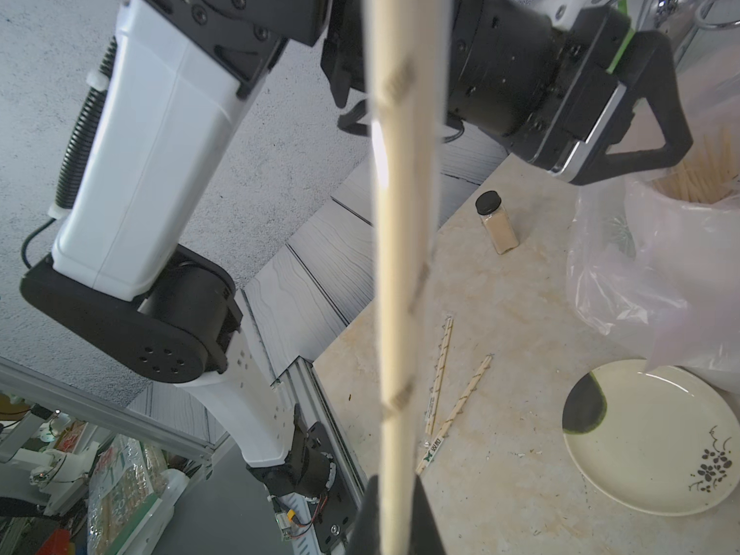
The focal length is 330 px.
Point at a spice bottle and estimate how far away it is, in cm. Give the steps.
Position in the image: (497, 222)
Opposite edges: (483, 192), (507, 251)
Apparent span = √((507 − 483)² + (251 − 192)²) = 64 px
Physical span ≈ 11.0 cm
Distance from the camera = focal length × physical span / apparent span = 330 × 11.0 / 64 = 56.7 cm
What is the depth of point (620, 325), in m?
0.24
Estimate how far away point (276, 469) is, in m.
0.43
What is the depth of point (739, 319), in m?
0.20
